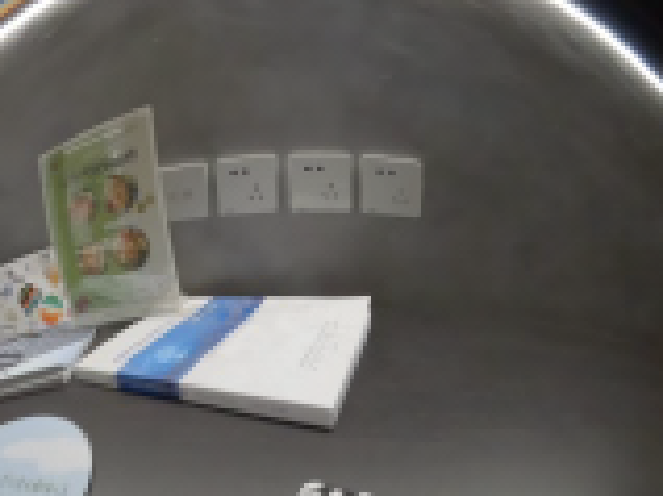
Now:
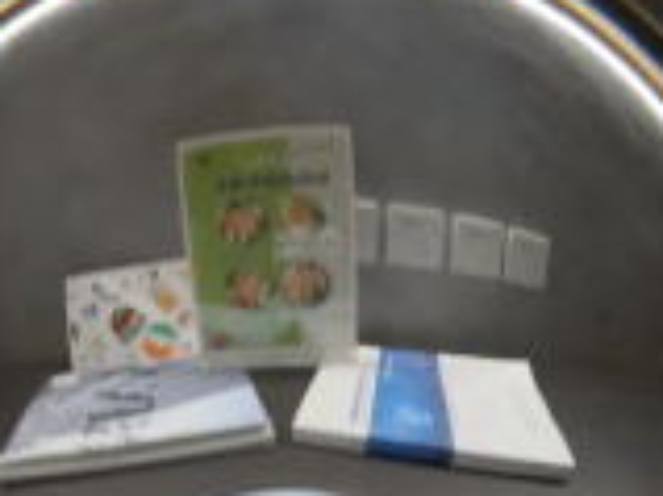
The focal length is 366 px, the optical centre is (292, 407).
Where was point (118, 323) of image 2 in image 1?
[23, 298]
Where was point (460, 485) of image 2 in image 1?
[183, 421]
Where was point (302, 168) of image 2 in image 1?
[117, 151]
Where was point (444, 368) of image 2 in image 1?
[261, 310]
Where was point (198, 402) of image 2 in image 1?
[44, 354]
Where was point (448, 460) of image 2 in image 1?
[176, 394]
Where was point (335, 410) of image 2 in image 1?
[113, 352]
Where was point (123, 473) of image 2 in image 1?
out of view
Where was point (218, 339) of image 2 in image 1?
[80, 303]
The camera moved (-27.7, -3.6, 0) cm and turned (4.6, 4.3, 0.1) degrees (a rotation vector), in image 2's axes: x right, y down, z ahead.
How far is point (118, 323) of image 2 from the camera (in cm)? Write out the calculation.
In image 1: (23, 298)
Lens distortion: too large to triangulate
Depth ≈ 48.6 cm
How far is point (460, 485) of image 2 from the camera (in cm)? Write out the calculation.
In image 1: (183, 421)
Lens distortion: too large to triangulate
Depth ≈ 30.4 cm
